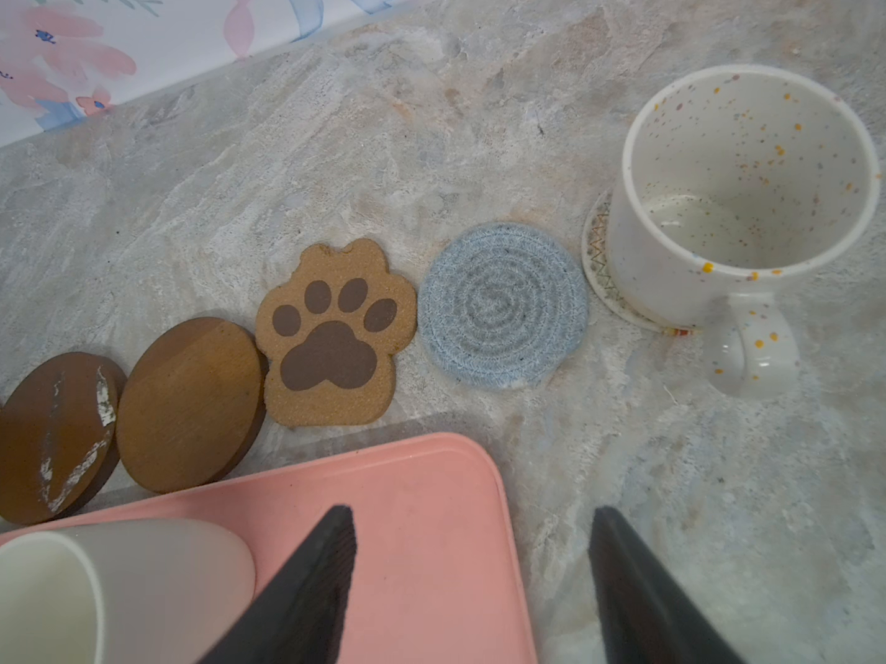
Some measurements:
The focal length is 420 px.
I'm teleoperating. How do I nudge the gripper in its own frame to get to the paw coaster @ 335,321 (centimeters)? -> Left 8.9 centimetres; down 5.7 centimetres; forward 18.4 centimetres.
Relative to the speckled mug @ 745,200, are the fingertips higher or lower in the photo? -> Lower.
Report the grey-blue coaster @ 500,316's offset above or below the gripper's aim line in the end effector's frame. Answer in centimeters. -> Down 4.3 centimetres.
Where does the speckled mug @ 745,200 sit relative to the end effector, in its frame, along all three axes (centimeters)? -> Right 15.4 centimetres; up 2.6 centimetres; forward 16.3 centimetres.
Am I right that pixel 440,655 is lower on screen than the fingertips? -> Yes.
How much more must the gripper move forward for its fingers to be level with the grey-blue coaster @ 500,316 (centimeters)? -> 16.5 centimetres.
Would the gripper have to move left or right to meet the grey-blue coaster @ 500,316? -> Right.
